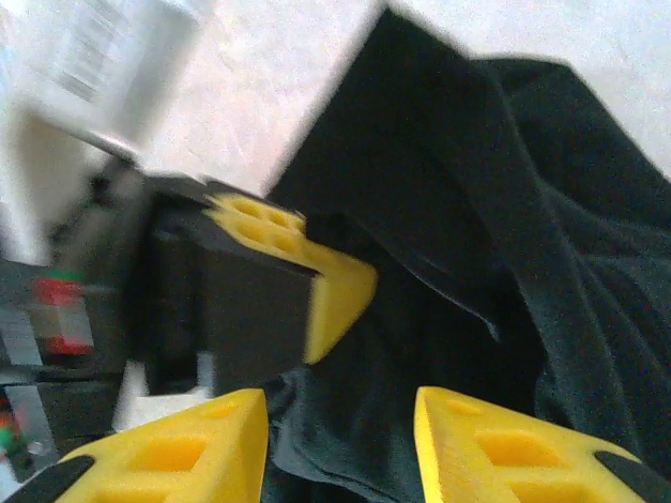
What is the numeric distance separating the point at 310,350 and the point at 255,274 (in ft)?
0.117

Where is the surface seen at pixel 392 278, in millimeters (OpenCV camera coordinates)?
(22, 11, 165)

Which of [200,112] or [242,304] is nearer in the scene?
[242,304]

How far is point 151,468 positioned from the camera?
7.0 centimetres

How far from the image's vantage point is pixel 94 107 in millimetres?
89

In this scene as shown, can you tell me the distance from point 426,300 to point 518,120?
0.144 meters

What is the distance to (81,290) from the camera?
88 millimetres

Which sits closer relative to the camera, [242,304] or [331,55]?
[242,304]

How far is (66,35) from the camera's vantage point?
82 millimetres

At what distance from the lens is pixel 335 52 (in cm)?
39.0

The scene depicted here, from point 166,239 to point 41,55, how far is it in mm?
49

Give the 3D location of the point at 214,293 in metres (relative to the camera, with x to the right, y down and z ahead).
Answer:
(-0.035, 0.012, 0.120)

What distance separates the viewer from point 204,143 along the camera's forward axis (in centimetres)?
41.1

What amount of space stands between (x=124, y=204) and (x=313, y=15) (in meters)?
0.377

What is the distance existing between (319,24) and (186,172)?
0.196m

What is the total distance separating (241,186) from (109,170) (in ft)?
0.771

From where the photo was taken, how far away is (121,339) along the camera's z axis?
9.5cm

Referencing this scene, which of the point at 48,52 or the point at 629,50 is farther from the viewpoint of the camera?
the point at 629,50

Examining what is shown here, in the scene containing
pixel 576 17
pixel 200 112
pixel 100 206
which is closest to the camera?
pixel 100 206

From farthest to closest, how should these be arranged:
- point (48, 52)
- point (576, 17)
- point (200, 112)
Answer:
1. point (200, 112)
2. point (576, 17)
3. point (48, 52)

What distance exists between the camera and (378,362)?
0.163 m

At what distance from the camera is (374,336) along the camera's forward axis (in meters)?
0.165

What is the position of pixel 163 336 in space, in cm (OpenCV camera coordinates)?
(-5.3, 2.6, 12.9)
